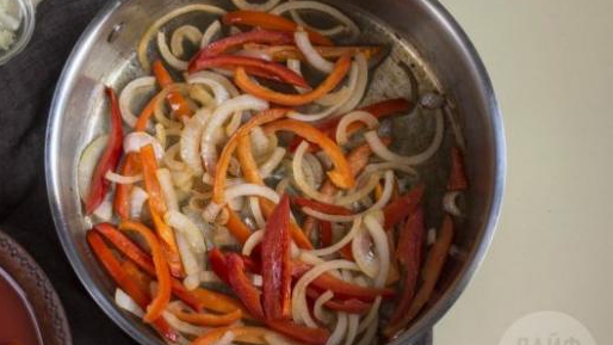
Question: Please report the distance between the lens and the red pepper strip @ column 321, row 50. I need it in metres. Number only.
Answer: 0.816

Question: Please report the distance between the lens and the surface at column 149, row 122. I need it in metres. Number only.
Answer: 0.819

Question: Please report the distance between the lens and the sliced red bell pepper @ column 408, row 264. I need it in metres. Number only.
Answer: 0.785

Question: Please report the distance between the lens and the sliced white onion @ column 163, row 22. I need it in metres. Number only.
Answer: 0.824

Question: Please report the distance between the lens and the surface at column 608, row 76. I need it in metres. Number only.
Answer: 0.850

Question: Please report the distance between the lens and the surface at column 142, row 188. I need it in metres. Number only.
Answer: 0.799

